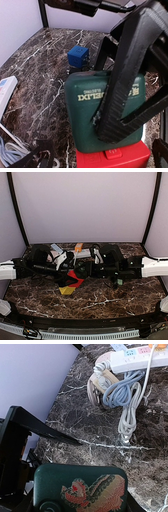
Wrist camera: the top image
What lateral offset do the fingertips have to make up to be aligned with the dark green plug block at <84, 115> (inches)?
left: 0.5 in

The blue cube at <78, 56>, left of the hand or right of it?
left

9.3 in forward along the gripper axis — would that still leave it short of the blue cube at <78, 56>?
yes

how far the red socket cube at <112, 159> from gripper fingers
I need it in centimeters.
1.7 cm

